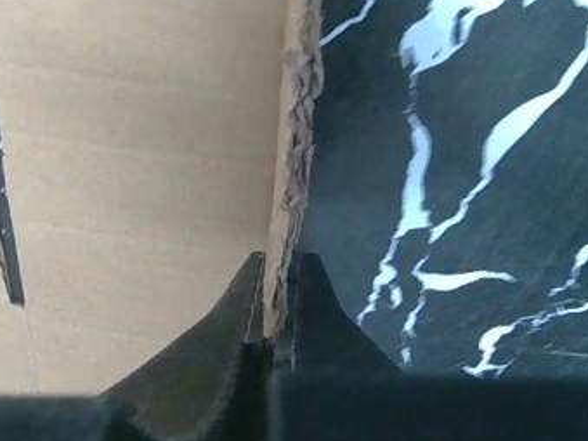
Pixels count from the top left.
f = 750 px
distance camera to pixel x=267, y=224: 6.8 inches
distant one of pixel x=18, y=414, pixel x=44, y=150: Pixel x=44, y=150
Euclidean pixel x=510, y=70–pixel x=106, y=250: 4.0 inches
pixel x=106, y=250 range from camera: 7.1 inches
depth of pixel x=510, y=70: 6.0 inches
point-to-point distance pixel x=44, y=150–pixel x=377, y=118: 2.9 inches
